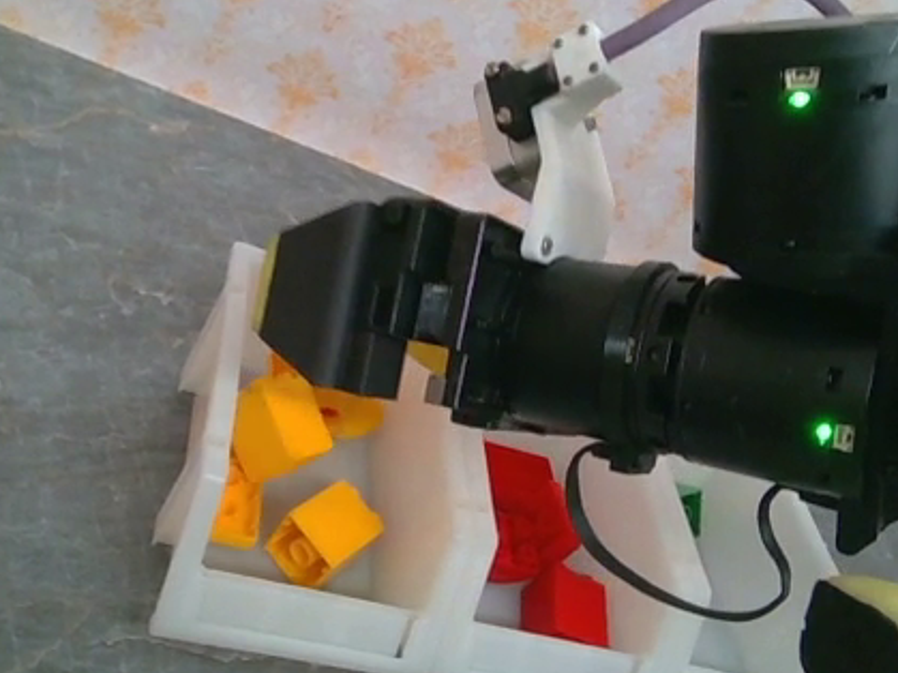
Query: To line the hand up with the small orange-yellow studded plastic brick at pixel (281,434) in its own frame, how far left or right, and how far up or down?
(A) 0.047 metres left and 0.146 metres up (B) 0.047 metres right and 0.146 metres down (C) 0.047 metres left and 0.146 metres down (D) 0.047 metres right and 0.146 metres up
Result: C
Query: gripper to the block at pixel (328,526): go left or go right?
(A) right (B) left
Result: B
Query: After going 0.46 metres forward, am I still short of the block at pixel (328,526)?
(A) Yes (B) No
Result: B
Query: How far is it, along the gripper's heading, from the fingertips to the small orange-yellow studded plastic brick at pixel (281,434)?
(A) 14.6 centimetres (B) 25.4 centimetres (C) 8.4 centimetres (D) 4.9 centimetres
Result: B
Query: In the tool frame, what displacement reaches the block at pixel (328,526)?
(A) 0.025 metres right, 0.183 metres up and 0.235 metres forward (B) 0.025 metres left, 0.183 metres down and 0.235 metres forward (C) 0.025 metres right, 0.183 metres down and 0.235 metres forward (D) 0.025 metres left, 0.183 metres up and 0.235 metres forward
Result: B
